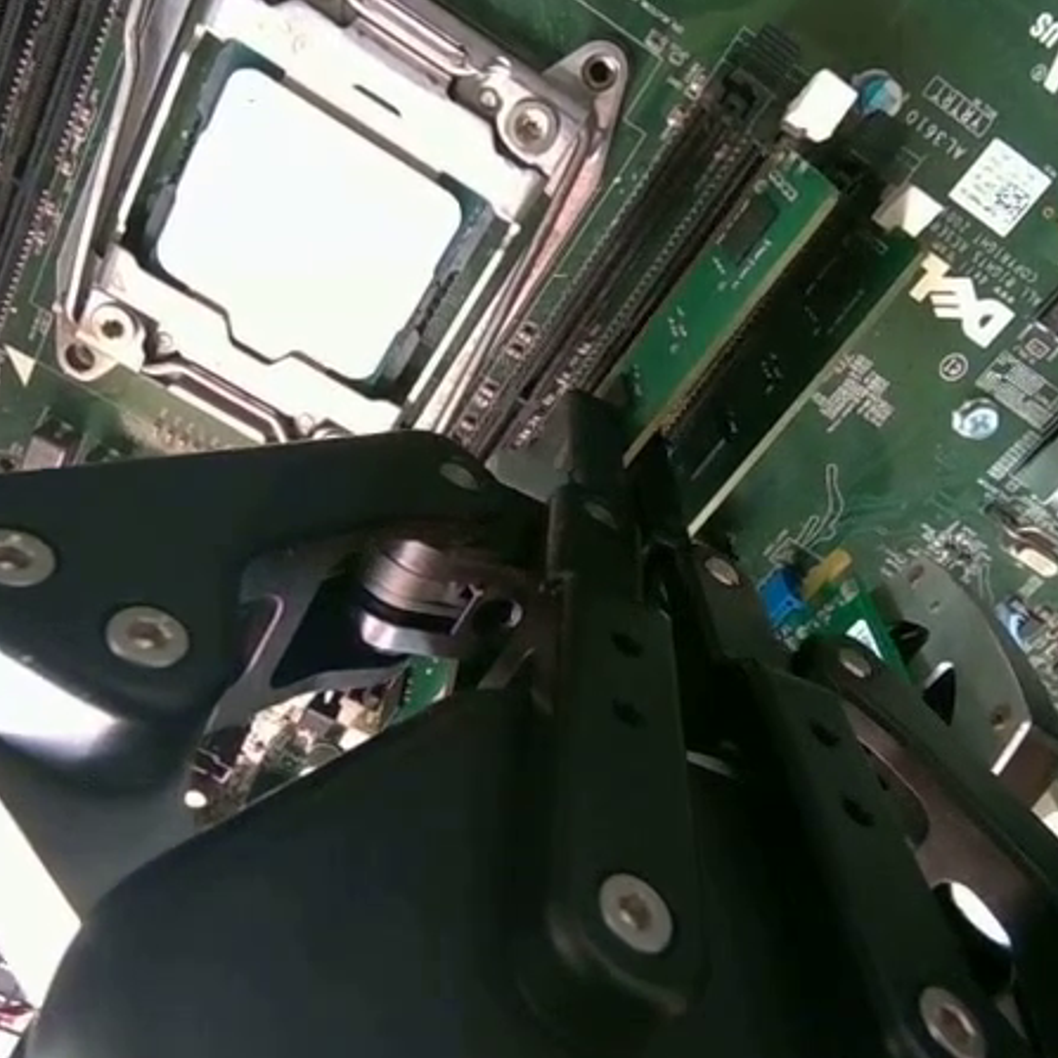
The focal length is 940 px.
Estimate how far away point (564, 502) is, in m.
0.12
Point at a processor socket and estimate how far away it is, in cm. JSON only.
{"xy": [337, 188], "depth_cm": 15.5}
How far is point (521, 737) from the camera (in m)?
0.09
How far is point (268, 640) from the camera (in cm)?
9.8
